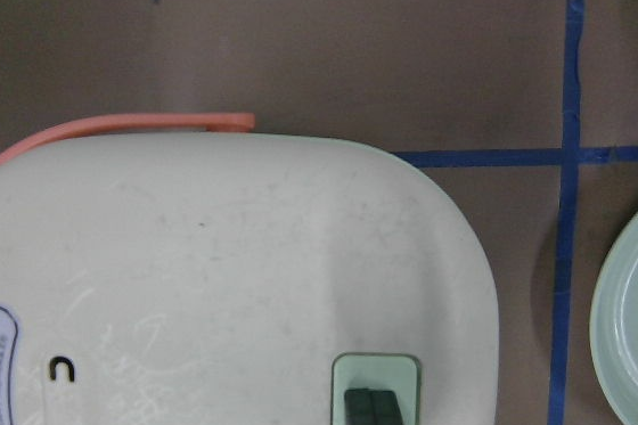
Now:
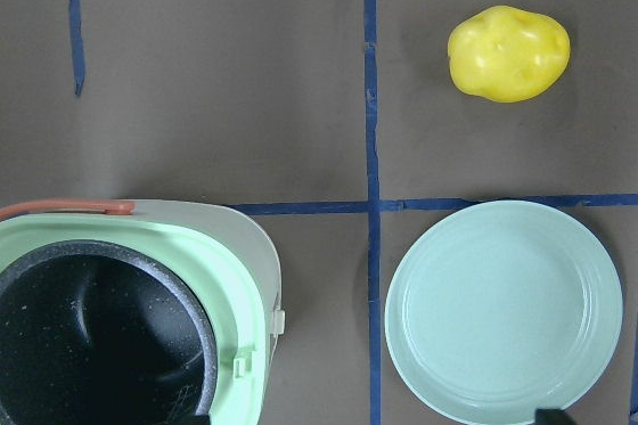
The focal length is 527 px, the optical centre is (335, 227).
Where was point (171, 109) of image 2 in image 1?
[285, 17]
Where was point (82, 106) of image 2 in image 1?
[162, 13]
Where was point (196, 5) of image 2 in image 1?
out of view
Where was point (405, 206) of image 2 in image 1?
[615, 157]
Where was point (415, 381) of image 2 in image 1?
[625, 408]
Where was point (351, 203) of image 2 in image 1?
[536, 151]
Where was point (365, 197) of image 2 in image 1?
[557, 143]
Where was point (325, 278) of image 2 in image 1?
[492, 259]
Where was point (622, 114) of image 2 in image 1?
out of view
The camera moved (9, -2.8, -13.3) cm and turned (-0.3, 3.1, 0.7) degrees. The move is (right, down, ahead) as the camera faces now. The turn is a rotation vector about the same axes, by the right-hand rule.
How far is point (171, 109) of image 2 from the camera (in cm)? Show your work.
Match in image 1: (285, 17)
Lens distortion: small
Without the rotation = (285, 17) rotated by (0.3, -3.1, -0.7) degrees = (253, 13)
Disparity in y = 13 - 109 = -96 px
Pixels from centre = 13 - 227 = -214 px
Depth = (focal length * move down - pixels from centre * move ahead) / disparity = (527 * (-2.8) - (-214) * (-13.3)) / (-96) = (-1475.6 - 2846.2) / (-96) = -4321.8 / (-96) = 45.0 cm
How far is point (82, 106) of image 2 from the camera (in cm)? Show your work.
Match in image 1: (162, 13)
Lens distortion: small
Without the rotation = (162, 13) rotated by (0.3, -3.1, -0.7) degrees = (127, 8)
Disparity in y = 8 - 106 = -98 px
Pixels from centre = 8 - 227 = -219 px
Depth = (focal length * move down - pixels from centre * move ahead) / disparity = (527 * (-2.8) - (-219) * (-13.3)) / (-98) = (-1475.6 - 2912.7) / (-98) = -4388.3 / (-98) = 44.8 cm
